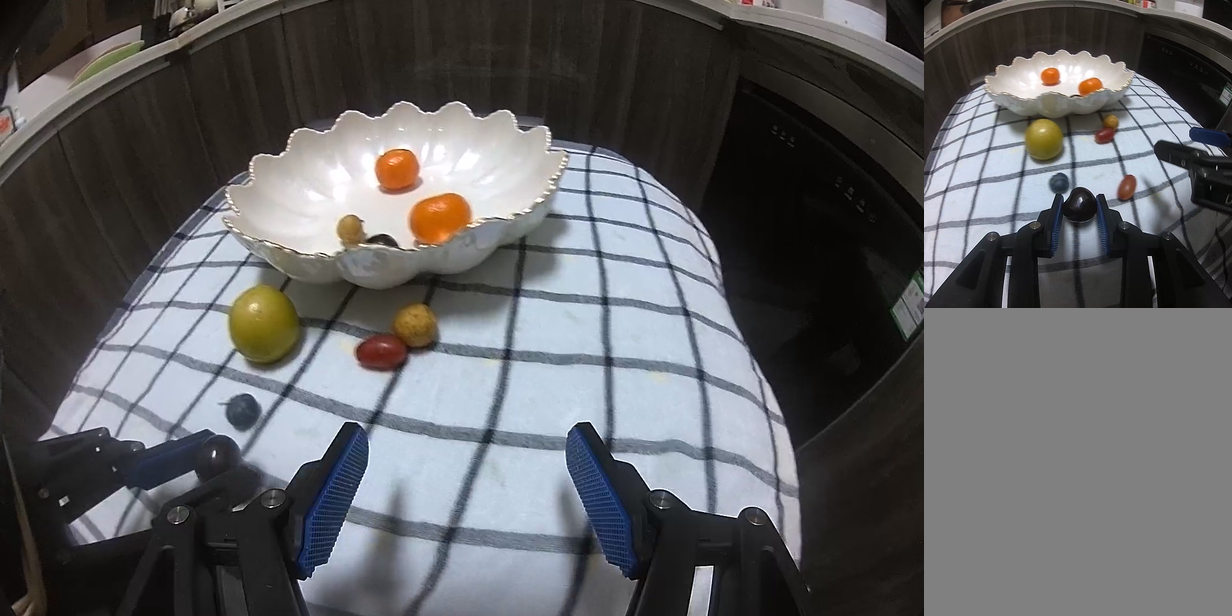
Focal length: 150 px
Input: Which is at a greater distance from the camera, the dark plum near (1080, 208) or the scalloped white bowl near (1024, 99)?
Output: the scalloped white bowl
Input: Which is at a greater distance from the camera, the small tan fruit near (1111, 121) or the blueberry near (1059, 182)?
Output: the small tan fruit
Input: Which is at a greater distance from the camera, point (989, 53) or the checked cloth near (986, 189)?
Output: point (989, 53)
Input: Which is at a greater distance from the camera, the yellow-green fruit near (1043, 139) or point (1197, 178)?
Output: the yellow-green fruit near (1043, 139)
Input: Which is at a greater distance from the camera, point (1103, 53) or the blurred red grape near (1126, 186)?
Output: point (1103, 53)
Input: From the camera's viewpoint, is point (1079, 184) closer in than point (982, 118)?
Output: yes
Input: What's the camera's distance to point (967, 129)?
Output: 21.4 centimeters
